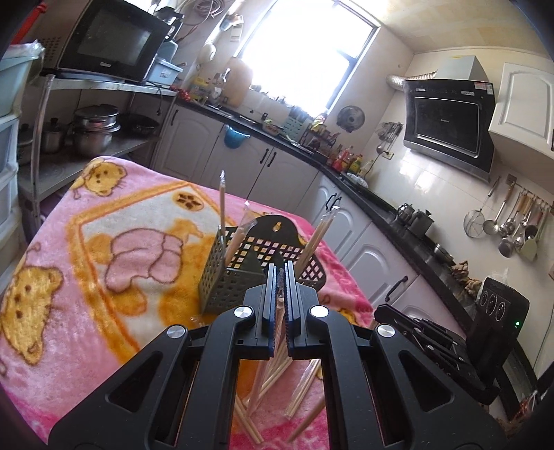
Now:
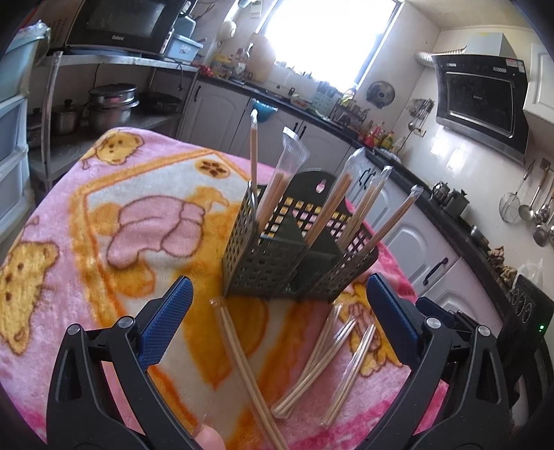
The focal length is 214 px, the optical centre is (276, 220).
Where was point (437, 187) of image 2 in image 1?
[402, 208]
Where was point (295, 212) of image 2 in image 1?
[256, 247]
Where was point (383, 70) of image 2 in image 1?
[354, 95]
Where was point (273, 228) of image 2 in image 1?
[238, 260]
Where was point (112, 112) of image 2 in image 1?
[95, 136]
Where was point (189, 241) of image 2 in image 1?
[171, 270]
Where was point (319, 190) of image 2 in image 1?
[275, 230]
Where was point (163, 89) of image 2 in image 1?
[142, 111]
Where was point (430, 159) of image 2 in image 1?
[399, 179]
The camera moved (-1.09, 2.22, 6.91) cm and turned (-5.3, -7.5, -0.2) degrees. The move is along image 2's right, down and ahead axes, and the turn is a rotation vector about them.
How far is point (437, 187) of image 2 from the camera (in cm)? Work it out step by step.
Match in image 1: (402, 208)
Lens distortion: too large to triangulate
Depth by eye ≈ 100.5 cm
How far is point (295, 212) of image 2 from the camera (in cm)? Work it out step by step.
Match in image 1: (256, 247)
Lens distortion: small
Corrected for the turn = (256, 247) rotated by (5.3, 7.5, 0.2) degrees = (284, 227)
Parallax in y = 227 − 212 = 15 px
Pixels from centre = 227 − 220 = 7 px
Depth = (focal length × move down − pixels from centre × move ahead) ÷ parallax = (214 × 2.22 − 7 × 6.91) ÷ 15 = (475.08 − 48.37) ÷ 15 = 426.71 ÷ 15 = 28.4 cm
